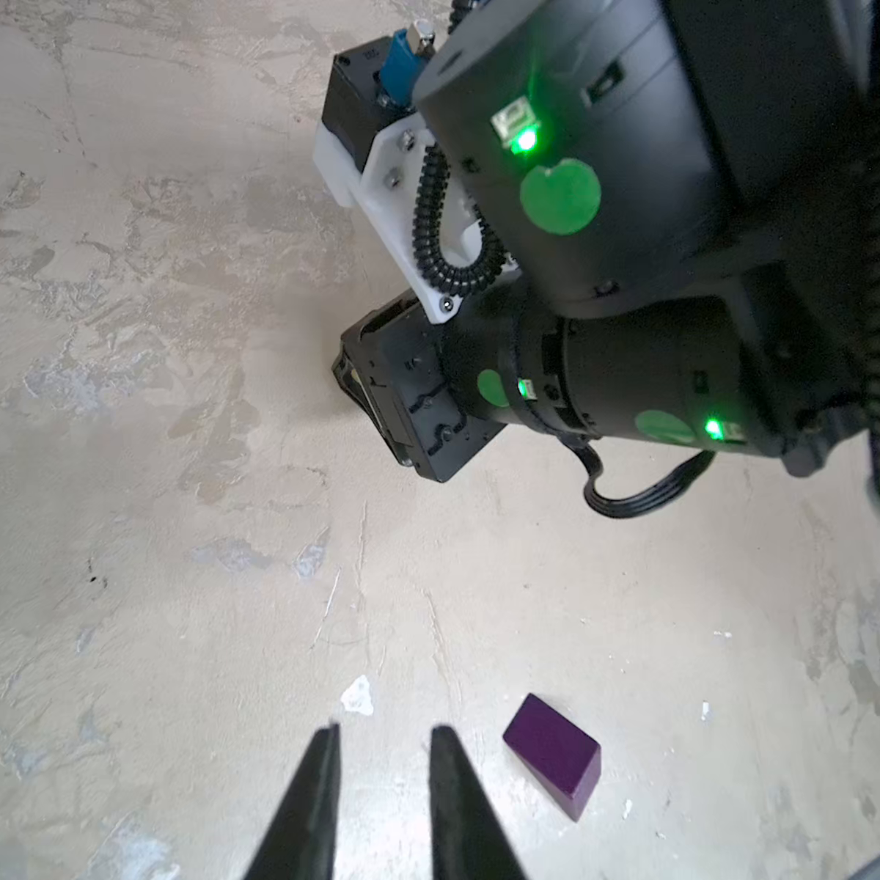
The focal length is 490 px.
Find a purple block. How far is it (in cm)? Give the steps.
Location: (559, 753)
Opposite edges: (534, 775), (580, 729)
Size in pixels = √((580 − 534)² + (775 − 729)²) = 65 px
Real size ≈ 3.3 cm
Distance = focal length × real size ÷ size in pixels = 490 × 3.3 ÷ 65 = 24.9 cm
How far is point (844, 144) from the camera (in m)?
0.079
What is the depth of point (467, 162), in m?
0.103
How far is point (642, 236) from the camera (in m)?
0.097
